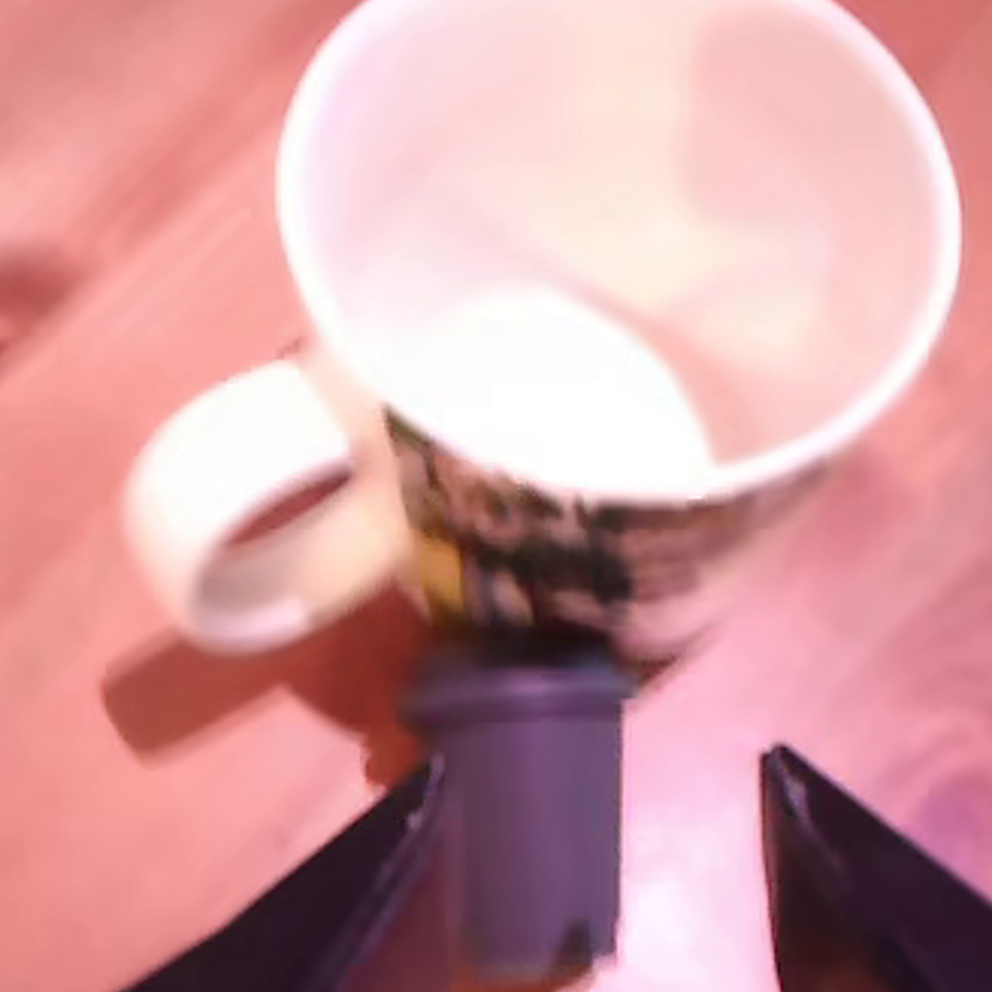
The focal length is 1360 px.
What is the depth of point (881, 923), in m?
0.091
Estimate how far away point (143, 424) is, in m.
0.232
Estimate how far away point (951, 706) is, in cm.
22.3
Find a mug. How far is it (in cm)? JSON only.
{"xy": [618, 195], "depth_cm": 21.7}
